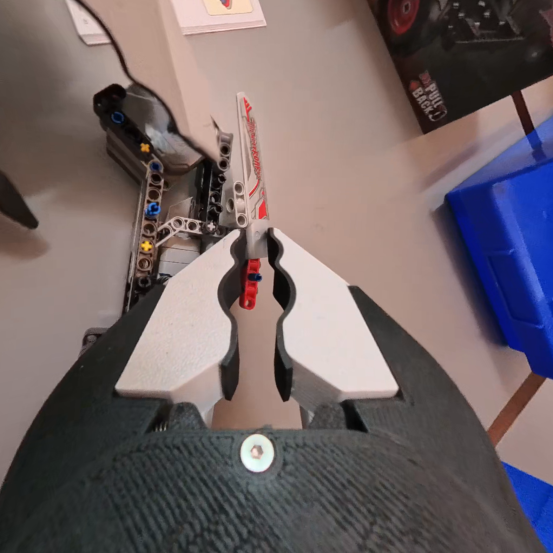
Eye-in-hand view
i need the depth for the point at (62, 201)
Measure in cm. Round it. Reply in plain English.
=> 16 centimeters or so.
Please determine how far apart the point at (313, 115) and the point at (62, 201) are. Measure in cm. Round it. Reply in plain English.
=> roughly 19 centimeters
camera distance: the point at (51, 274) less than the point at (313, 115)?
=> yes
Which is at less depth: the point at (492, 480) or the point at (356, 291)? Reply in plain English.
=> The point at (492, 480) is closer to the camera.
